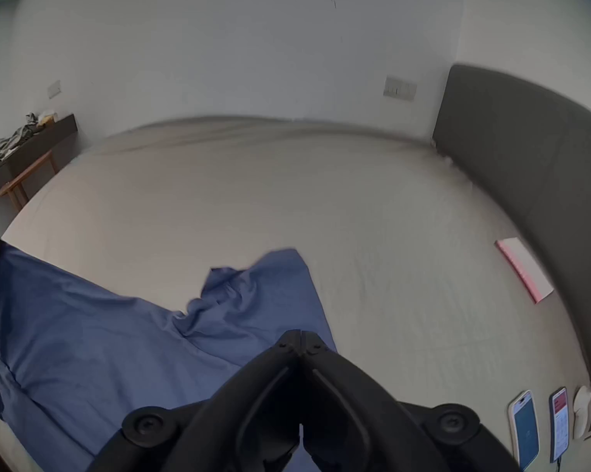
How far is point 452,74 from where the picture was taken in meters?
0.73

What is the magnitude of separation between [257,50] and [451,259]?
1115 mm

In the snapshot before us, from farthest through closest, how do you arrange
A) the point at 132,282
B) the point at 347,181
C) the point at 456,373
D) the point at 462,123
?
the point at 462,123 → the point at 347,181 → the point at 132,282 → the point at 456,373

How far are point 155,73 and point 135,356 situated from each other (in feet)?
4.18

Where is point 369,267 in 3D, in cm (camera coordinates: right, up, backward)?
(12.6, -5.4, -36.3)

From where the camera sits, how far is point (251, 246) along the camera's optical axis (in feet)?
1.26

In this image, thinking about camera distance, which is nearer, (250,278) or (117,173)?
(250,278)

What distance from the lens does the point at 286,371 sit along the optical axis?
77 millimetres

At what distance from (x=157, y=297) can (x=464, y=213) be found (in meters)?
0.76

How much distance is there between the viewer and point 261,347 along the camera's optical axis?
0.25m

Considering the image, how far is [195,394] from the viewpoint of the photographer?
20.1cm

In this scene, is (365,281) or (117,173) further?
(117,173)

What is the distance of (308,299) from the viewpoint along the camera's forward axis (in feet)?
1.00

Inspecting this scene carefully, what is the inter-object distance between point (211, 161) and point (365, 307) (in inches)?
23.09

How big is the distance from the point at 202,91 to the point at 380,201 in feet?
3.33

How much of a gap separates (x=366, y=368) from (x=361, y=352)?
0.02 metres

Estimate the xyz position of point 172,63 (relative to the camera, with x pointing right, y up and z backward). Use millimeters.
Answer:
(-622, 870, -775)

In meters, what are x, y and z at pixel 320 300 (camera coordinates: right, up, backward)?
(0.036, -0.094, -0.314)

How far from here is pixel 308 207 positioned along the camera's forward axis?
47.7 centimetres

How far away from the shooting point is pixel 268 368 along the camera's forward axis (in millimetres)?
75

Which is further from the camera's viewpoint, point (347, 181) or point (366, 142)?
point (366, 142)

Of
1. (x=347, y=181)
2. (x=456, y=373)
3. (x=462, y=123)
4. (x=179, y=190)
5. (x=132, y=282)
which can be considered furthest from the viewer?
(x=462, y=123)

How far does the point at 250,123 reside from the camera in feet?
3.00
